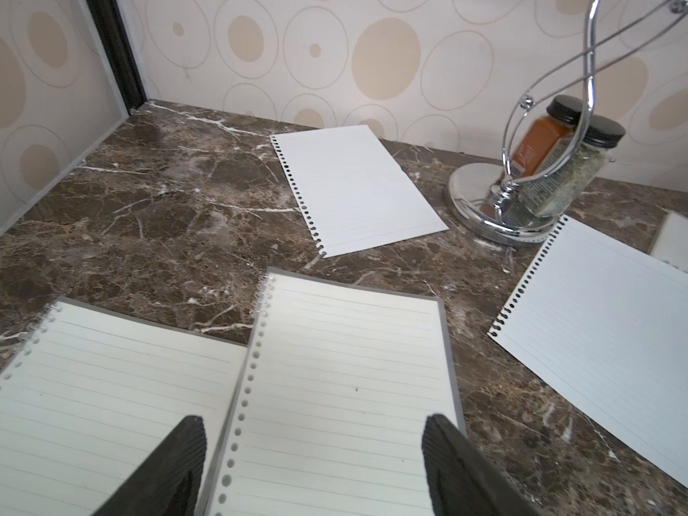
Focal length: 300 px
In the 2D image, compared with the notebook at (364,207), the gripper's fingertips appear lower.
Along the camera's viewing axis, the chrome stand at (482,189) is 16.1 inches out.
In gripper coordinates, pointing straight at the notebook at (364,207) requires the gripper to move down.
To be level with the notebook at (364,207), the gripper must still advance 12.8 inches.
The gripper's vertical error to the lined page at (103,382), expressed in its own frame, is 4.0 inches down.
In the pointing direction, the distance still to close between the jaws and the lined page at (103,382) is 4.4 inches.
